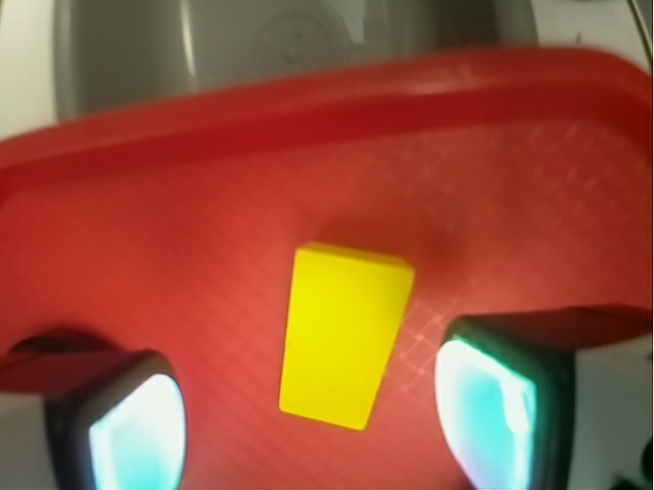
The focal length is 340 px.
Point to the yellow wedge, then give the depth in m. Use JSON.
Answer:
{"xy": [341, 335], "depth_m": 0.094}

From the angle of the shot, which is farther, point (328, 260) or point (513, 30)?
point (513, 30)

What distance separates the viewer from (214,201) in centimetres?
11.3

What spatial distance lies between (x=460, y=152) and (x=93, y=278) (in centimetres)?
13.5

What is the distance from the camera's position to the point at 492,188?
101 millimetres

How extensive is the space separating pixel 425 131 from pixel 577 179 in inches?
1.94

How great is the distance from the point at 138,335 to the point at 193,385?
0.027 m

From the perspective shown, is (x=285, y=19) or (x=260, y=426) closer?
(x=260, y=426)

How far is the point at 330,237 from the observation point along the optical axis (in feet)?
0.358

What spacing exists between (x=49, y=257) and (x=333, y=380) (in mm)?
116

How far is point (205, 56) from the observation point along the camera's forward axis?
16.0cm

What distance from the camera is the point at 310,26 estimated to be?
5.95 inches

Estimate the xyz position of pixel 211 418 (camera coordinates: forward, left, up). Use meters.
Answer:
(0.120, 0.036, -0.061)

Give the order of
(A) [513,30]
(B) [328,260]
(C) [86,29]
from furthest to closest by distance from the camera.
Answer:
1. (C) [86,29]
2. (A) [513,30]
3. (B) [328,260]

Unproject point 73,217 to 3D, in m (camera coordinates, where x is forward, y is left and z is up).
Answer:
(0.121, 0.089, 0.012)

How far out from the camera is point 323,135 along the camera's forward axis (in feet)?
0.341

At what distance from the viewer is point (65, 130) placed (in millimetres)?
104

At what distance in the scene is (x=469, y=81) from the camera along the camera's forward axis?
0.090 m
